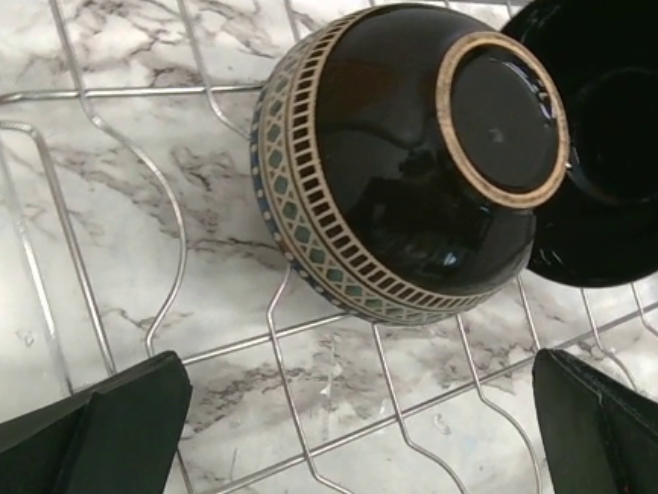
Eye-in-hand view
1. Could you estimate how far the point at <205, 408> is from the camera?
Approximately 0.226 m
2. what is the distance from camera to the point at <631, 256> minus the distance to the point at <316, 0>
Approximately -0.074 m
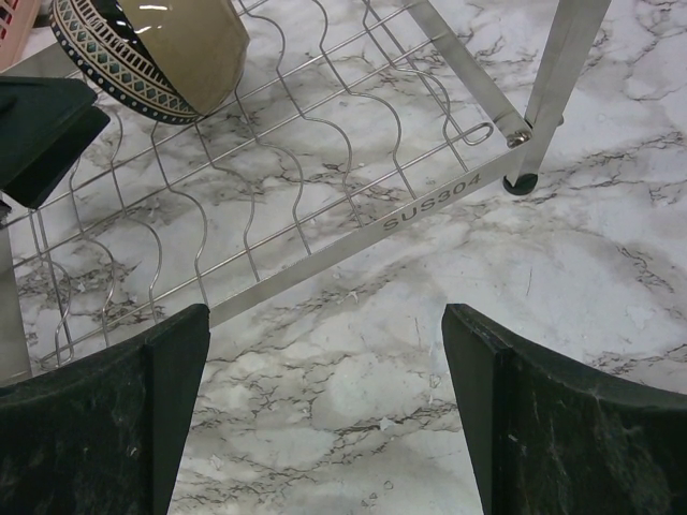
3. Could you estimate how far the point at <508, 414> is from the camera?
Approximately 0.094 m
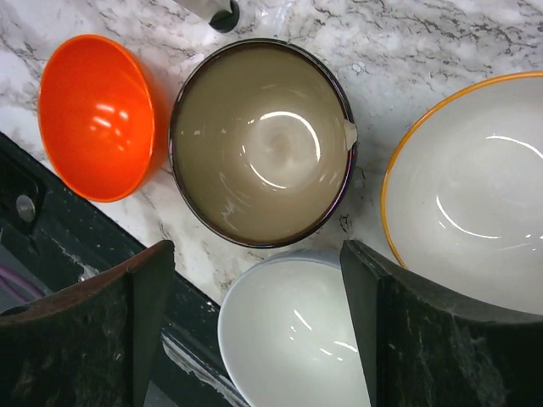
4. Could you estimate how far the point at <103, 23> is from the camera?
Approximately 0.279 m
